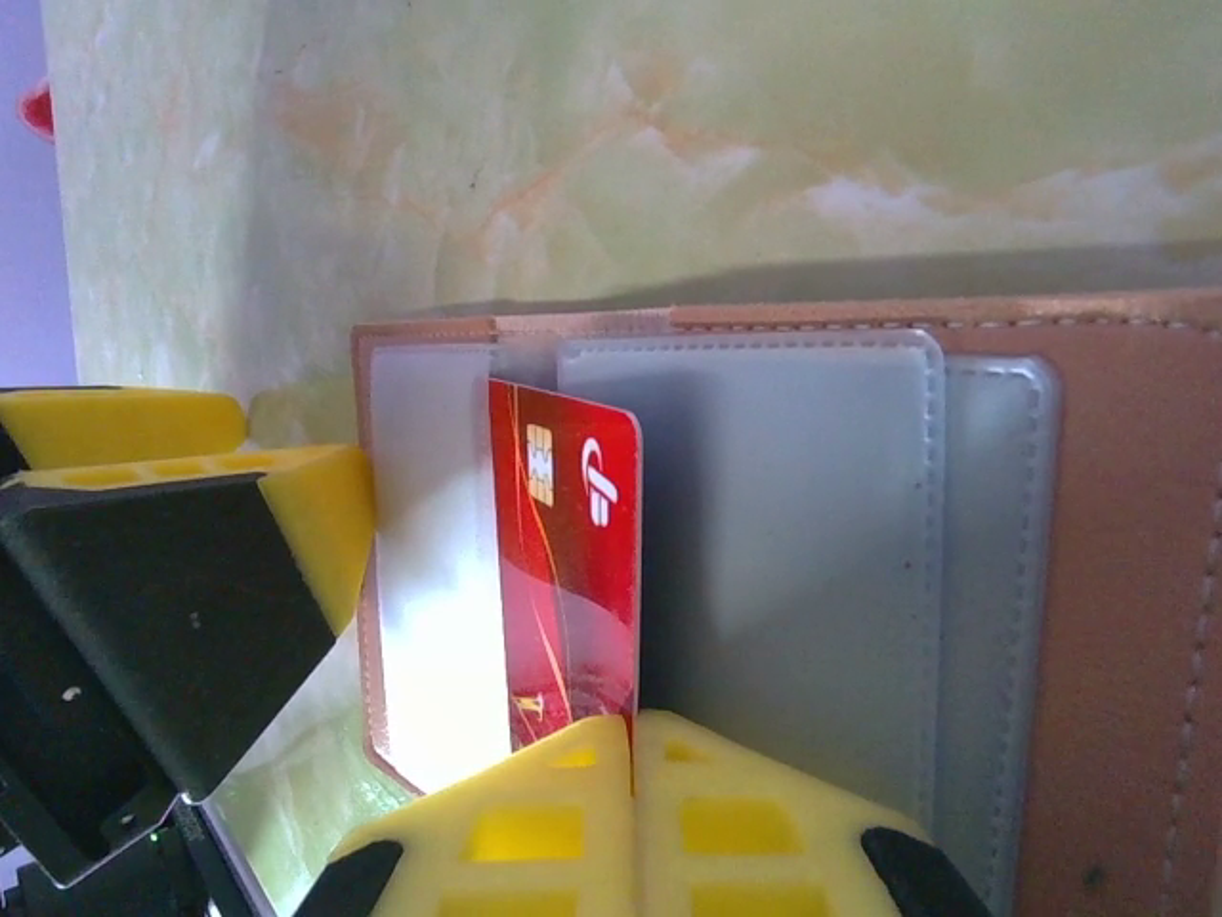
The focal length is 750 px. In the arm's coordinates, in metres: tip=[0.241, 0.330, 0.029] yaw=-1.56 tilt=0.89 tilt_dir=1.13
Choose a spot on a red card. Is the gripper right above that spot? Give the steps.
Red card: at (568, 554)
Going straight down, the gripper lands at: (708, 716)
Gap right in the picture ≈ -0.020 m
Gap up in the picture ≈ 0.021 m
Picture right, in the arm's axes = (cos(yaw), sin(yaw)) = (cos(-1.56), sin(-1.56)) = (0.011, -1.000)
Picture up, in the arm's axes = (-sin(yaw), cos(yaw)) = (1.000, 0.011)
Move = gap right × picture right + gap up × picture up = -0.020 × (0.011, -1.000) + 0.021 × (1.000, 0.011) = (0.021, 0.020) m
Goal = tip + move = (0.241, 0.330) + (0.021, 0.020) = (0.262, 0.350) m
Length of the move = √(0.021² + 0.020²) = 0.029 m
Lined up (within 0.02 m)? 0.029 ≥ 0.02, so no
